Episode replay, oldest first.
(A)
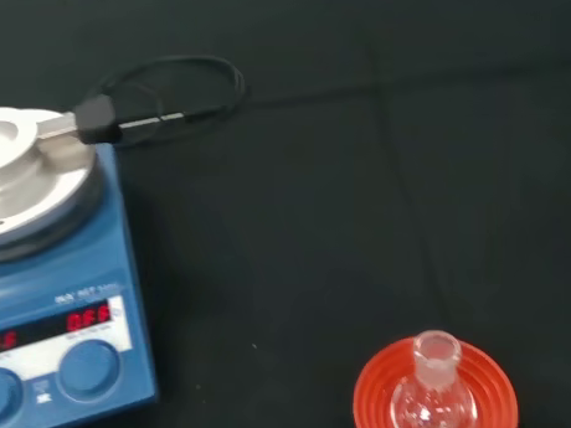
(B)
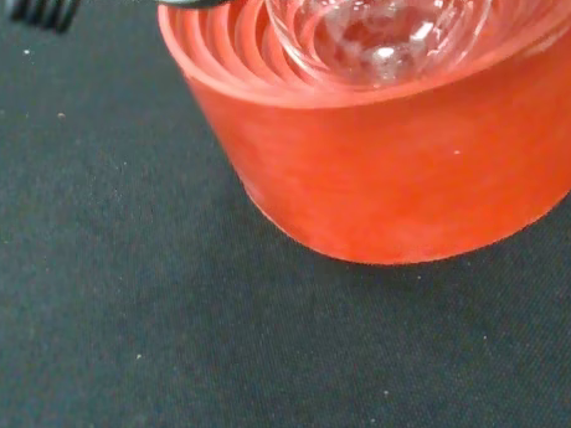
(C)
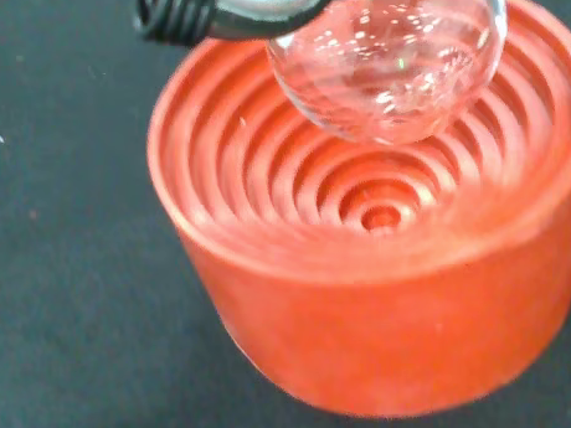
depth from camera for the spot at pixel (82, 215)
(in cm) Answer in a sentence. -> The spot at pixel (82, 215) lies at roughly 22.8 cm from the camera.
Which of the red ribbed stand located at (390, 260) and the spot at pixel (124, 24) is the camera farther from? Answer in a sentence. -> Measured from the camera, the farther of the red ribbed stand located at (390, 260) and the spot at pixel (124, 24) is the spot at pixel (124, 24).
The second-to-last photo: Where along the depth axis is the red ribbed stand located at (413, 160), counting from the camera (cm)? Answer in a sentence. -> The camera is separated from the red ribbed stand located at (413, 160) by 13.9 cm.
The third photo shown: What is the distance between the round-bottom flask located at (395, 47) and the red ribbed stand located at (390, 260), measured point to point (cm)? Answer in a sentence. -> Between the round-bottom flask located at (395, 47) and the red ribbed stand located at (390, 260), the distance is 4.1 cm.
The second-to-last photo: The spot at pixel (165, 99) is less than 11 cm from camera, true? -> Nope.
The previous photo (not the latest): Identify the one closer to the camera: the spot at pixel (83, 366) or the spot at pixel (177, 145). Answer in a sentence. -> Comparing how far the spot at pixel (83, 366) and the spot at pixel (177, 145) are from the camera, the nearer is the spot at pixel (83, 366).
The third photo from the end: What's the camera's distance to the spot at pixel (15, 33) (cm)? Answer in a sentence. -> The z-distance from the camera to the spot at pixel (15, 33) is 89.2 cm.
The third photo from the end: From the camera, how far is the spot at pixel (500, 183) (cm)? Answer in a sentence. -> The range from the camera to the spot at pixel (500, 183) is 64.0 cm.
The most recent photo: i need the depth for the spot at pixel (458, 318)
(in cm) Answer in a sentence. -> The distance between the lens and the spot at pixel (458, 318) is 14.2 cm.
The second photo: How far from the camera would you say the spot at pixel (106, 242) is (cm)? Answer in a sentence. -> The spot at pixel (106, 242) appears at a camera distance of 19.5 cm.
